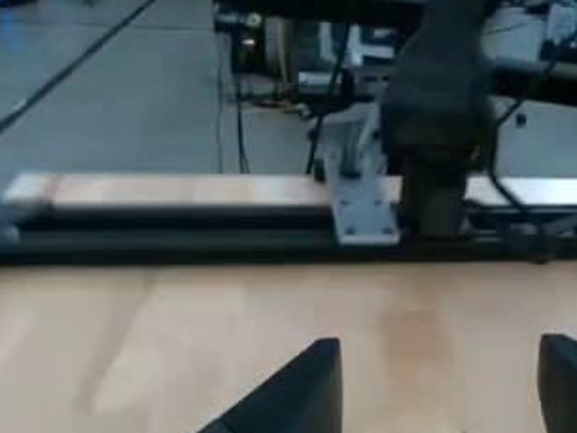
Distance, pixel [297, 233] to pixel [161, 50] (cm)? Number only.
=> 453.0
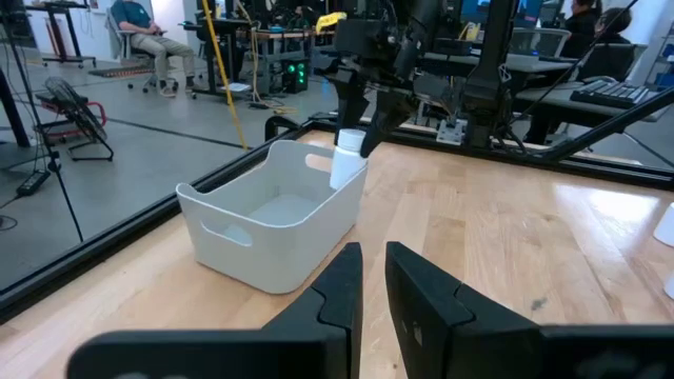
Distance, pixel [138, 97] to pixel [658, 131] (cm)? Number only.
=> 601.0
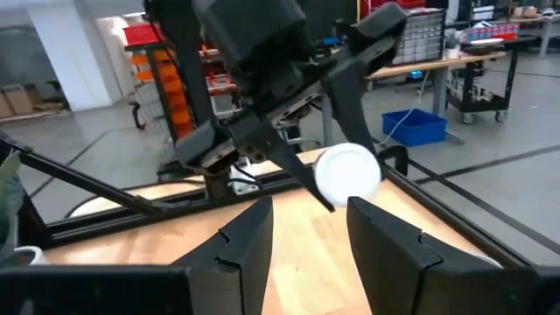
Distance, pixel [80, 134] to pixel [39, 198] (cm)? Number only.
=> 229.3
